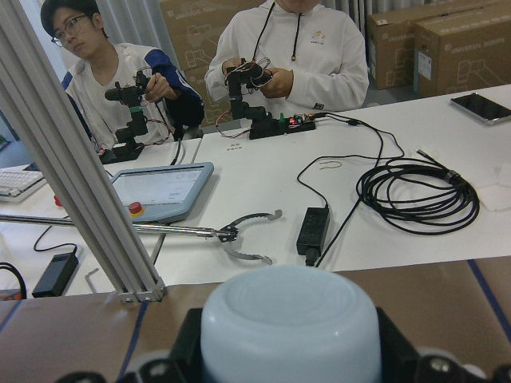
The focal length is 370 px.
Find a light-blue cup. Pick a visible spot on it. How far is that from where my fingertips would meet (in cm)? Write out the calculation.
Where the fingertips would meet: at (284, 325), depth ≈ 16.0 cm
Light-blue cup: at (281, 323), depth ≈ 11.0 cm
Forward = object depth − fingertip depth = 11.0 − 16.0 = -5.0 cm
Right of the fingertips ≈ -0.5 cm
Down from the fingertips ≈ -1.8 cm
Straight-line distance = √(forward² + right² + down²) = √((-5.0)² + (-0.5)² + (-1.8)²) = 5.3 cm
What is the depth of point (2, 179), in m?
1.171
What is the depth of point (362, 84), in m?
1.349
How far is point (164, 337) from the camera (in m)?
0.516
